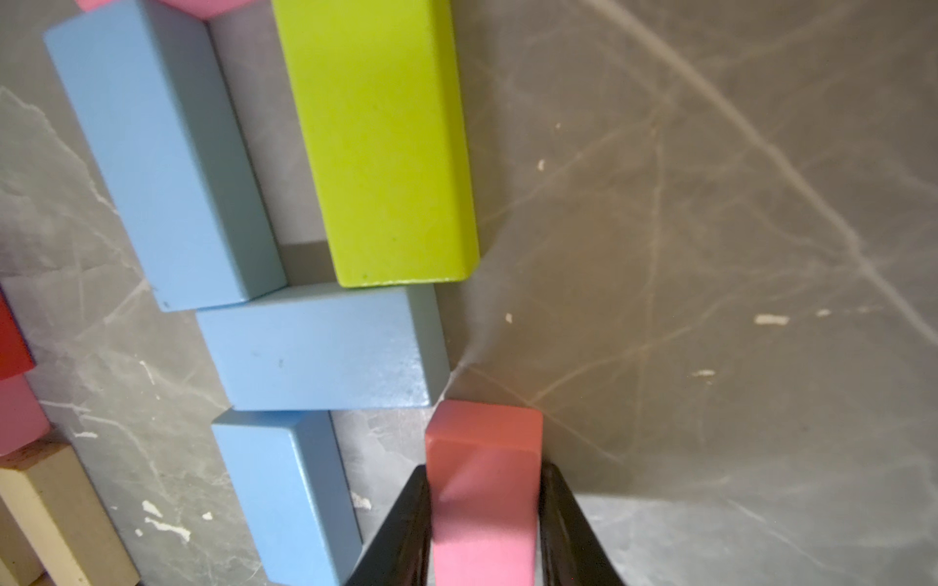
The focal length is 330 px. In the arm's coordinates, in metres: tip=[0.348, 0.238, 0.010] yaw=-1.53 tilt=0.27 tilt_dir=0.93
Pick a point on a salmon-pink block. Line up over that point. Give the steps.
Salmon-pink block: at (483, 440)
Going straight down, the gripper lands at: (480, 483)
Offset right in the picture ≈ 0.003 m
Offset up in the picture ≈ 0.021 m
Picture right, in the arm's axes = (cos(yaw), sin(yaw)) = (cos(-1.53), sin(-1.53)) = (0.041, -0.999)
Picture up, in the arm's axes = (-sin(yaw), cos(yaw)) = (0.999, 0.041)
Move = offset right × picture right + offset up × picture up = 0.003 × (0.041, -0.999) + 0.021 × (0.999, 0.041) = (0.021, -0.002) m
Target = tip + move = (0.348, 0.238) + (0.021, -0.002) = (0.369, 0.236) m
Length of the move = √(0.021² + (-0.002)²) = 0.021 m
Lined up to begin with (within 0.02 m)? 0.021 ≥ 0.02, so no
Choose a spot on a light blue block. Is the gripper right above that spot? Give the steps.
Light blue block: at (132, 53)
Going straight down, the gripper lands at: (480, 483)
Offset right in the picture ≈ -0.072 m
Offset up in the picture ≈ 0.100 m
Picture right, in the arm's axes = (cos(yaw), sin(yaw)) = (cos(-1.53), sin(-1.53)) = (0.041, -0.999)
Picture up, in the arm's axes = (-sin(yaw), cos(yaw)) = (0.999, 0.041)
Move = offset right × picture right + offset up × picture up = -0.072 × (0.041, -0.999) + 0.100 × (0.999, 0.041) = (0.097, 0.076) m
Target = tip + move = (0.348, 0.238) + (0.097, 0.076) = (0.445, 0.314) m
Length of the move = √(0.097² + 0.076²) = 0.123 m
Lined up (within 0.02 m)? 0.123 ≥ 0.02, so no
